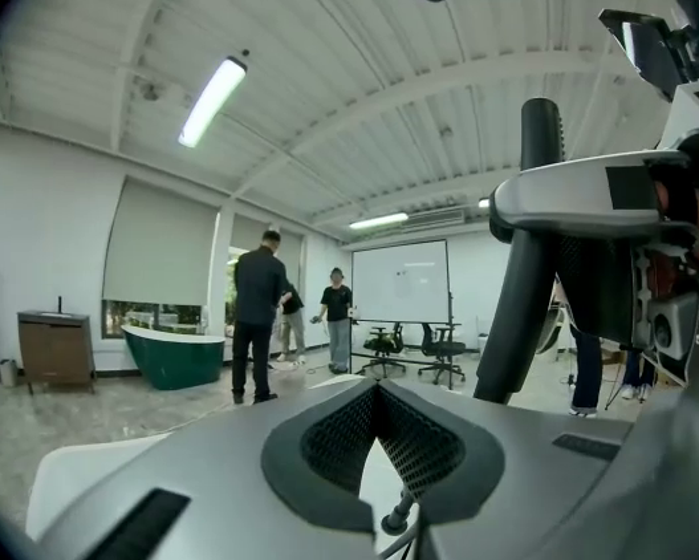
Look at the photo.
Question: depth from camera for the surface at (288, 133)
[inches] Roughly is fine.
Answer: about 78 inches

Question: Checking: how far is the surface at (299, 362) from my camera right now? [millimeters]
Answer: about 3133 millimeters

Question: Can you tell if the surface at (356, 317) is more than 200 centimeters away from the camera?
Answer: yes

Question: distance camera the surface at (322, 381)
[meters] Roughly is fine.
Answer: about 2.48 meters

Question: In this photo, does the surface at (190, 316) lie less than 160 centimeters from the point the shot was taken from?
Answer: no

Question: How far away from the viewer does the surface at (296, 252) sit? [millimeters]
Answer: about 4222 millimeters

